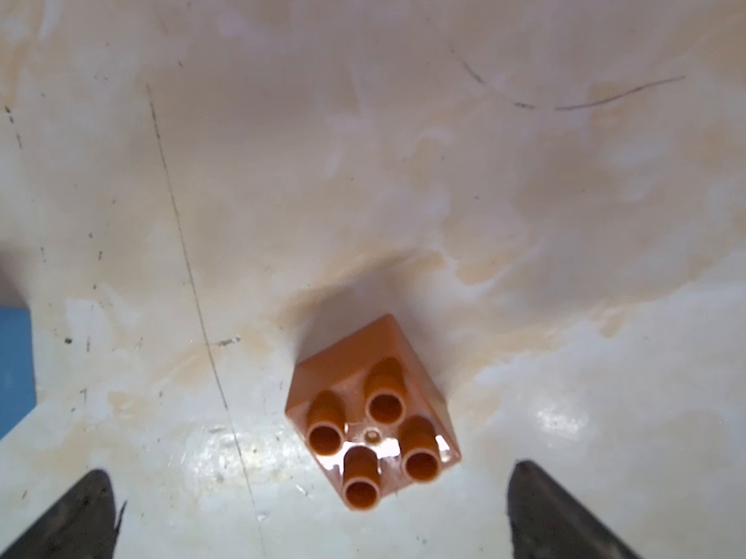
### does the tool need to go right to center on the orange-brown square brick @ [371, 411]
yes

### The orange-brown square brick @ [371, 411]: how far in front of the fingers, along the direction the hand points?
It's 1.3cm.

